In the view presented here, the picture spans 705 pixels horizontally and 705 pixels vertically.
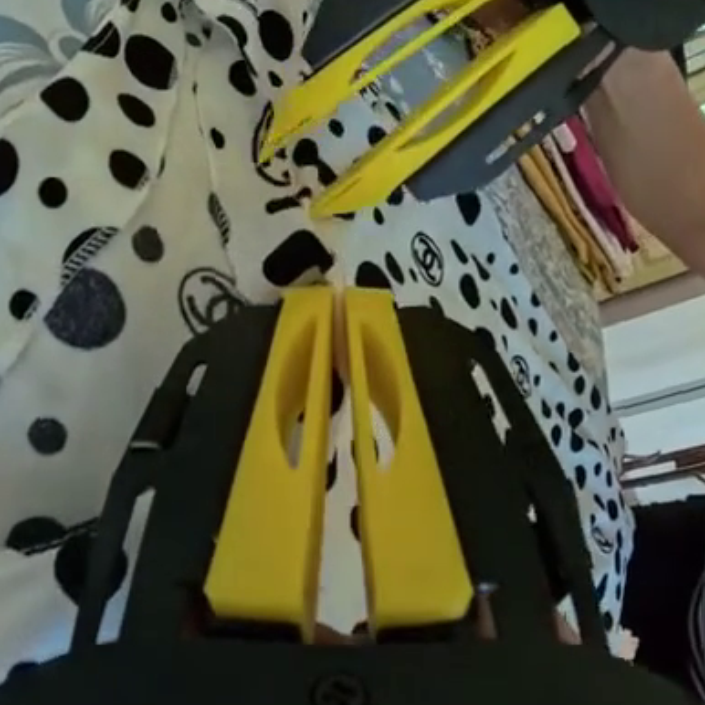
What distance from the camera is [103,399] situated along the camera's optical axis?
16.7 cm

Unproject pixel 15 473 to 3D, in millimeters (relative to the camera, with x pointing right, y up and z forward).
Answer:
(-104, -40, 137)

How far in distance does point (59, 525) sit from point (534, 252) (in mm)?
640

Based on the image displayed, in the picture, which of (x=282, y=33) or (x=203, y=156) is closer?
(x=203, y=156)

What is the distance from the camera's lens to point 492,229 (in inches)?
18.77

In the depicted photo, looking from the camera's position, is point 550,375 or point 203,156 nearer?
point 203,156

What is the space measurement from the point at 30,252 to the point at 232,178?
0.118 m

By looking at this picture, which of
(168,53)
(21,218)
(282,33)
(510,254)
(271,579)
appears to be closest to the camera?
(271,579)

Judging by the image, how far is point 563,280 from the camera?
0.732m

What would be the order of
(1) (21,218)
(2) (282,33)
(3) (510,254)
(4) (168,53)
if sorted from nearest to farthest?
(1) (21,218) → (4) (168,53) → (2) (282,33) → (3) (510,254)

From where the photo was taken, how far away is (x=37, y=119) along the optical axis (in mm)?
152

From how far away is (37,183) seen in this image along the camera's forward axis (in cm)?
15.2

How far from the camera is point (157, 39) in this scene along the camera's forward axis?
215 millimetres

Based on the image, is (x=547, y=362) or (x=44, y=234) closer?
(x=44, y=234)

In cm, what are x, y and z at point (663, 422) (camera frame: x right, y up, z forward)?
(171.8, -41.4, 252.3)

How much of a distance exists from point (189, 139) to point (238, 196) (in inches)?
1.47

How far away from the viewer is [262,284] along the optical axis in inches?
9.38

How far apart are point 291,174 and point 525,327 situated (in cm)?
35.8

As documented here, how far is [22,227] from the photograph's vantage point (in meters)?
0.148

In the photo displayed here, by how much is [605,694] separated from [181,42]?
11.53 inches

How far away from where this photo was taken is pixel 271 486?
78 millimetres

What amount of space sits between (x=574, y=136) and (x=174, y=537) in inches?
34.66

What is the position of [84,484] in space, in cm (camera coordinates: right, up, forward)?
(-8.9, -4.5, 15.4)
